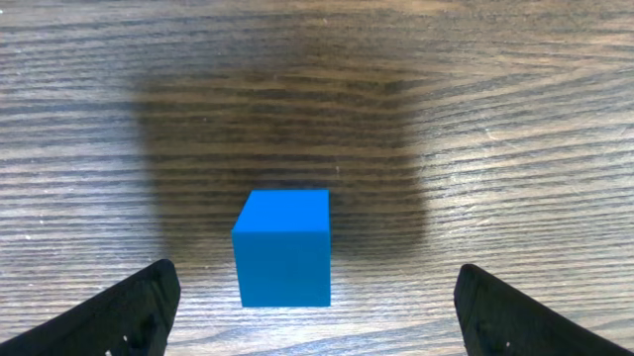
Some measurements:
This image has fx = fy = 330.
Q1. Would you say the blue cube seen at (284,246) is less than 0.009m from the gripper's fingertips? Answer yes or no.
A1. No

